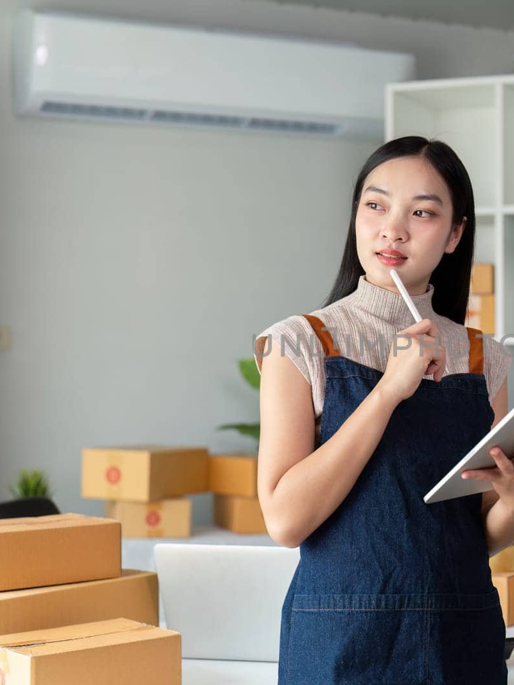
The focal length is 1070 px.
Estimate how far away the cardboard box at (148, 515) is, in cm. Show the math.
Opposite edges: (105, 514), (191, 514)
Physical size: about 29.4 cm
Apparent size = 191 - 105 = 86 px
Depth = focal length * physical size / apparent size = 1070 * 29.4 / 86 = 365.8 cm
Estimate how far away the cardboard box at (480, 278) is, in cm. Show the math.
Opposite edges: (482, 262), (482, 295)
Physical size: about 12.0 cm
Apparent size = 295 - 262 = 33 px
Depth = focal length * physical size / apparent size = 1070 * 12.0 / 33 = 389.1 cm
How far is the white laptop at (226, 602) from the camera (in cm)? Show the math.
Opposite edges: (154, 560), (298, 560)
Physical size: about 23.8 cm
Apparent size = 298 - 154 = 144 px
Depth = focal length * physical size / apparent size = 1070 * 23.8 / 144 = 176.8 cm
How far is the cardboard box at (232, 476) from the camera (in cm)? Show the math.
Opposite edges: (208, 476), (256, 476)
Physical size: about 17.2 cm
Apparent size = 256 - 208 = 48 px
Depth = focal length * physical size / apparent size = 1070 * 17.2 / 48 = 383.4 cm
